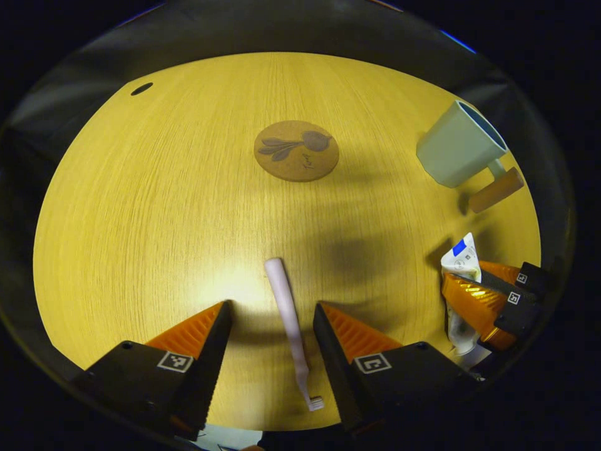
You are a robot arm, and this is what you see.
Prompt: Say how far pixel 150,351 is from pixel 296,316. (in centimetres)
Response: 10.9 centimetres

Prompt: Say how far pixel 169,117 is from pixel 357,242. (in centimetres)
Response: 28.2 centimetres

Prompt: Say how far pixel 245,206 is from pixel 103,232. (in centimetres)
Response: 16.2 centimetres

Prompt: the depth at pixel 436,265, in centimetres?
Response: 16.9 centimetres

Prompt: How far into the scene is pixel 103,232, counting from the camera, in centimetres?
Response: 13.3 centimetres

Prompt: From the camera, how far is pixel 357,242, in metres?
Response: 0.166 metres

